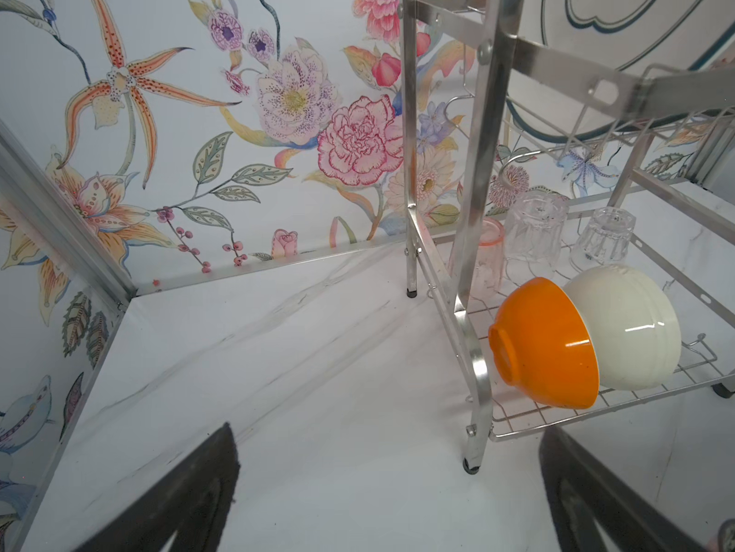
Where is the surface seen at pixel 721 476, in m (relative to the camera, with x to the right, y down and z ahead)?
(0.340, 0.179, 0.278)

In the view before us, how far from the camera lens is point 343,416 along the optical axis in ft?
1.189

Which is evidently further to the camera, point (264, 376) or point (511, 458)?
point (264, 376)

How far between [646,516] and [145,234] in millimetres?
623

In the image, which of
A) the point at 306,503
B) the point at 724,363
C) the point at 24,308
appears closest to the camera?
the point at 306,503

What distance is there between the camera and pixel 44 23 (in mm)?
350

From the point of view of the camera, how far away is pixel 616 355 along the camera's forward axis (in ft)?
0.836

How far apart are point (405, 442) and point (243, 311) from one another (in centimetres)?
29.8

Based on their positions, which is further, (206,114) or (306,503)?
(206,114)

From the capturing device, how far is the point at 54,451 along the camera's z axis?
0.423m

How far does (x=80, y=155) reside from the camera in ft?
1.421

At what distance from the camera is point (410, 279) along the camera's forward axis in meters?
0.458

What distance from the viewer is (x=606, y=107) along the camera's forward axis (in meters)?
0.099

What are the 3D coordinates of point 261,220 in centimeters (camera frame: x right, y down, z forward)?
(-17.9, -9.1, 54.6)

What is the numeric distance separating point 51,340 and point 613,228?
2.436 ft

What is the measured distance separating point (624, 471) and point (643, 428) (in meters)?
0.056

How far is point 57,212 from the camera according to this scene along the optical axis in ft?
1.492
